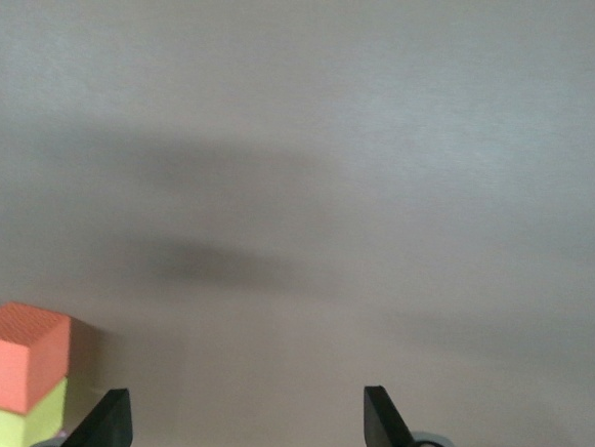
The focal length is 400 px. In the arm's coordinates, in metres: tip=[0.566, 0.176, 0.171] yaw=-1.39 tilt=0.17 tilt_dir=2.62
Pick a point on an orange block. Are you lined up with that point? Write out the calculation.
Orange block: at (13, 351)
Spot straight below the gripper: (282, 268)
Gap right in the image ≈ -0.207 m
Gap up in the image ≈ -0.055 m
Image right, in the arm's axes = (cos(yaw), sin(yaw)) = (cos(-1.39), sin(-1.39)) = (0.180, -0.984)
Image up, in the arm's axes = (-sin(yaw), cos(yaw)) = (0.984, 0.180)
Move = gap right × image right + gap up × image up = -0.207 × (0.180, -0.984) + (-0.055) × (0.984, 0.180) = (-0.091, 0.194) m
New position = tip + move = (0.566, 0.176) + (-0.091, 0.194) = (0.475, 0.370) m
Distance to move = √((-0.091)² + 0.194²) = 0.214 m
Lined up (within 0.02 m)? 0.214 ≥ 0.02, so no
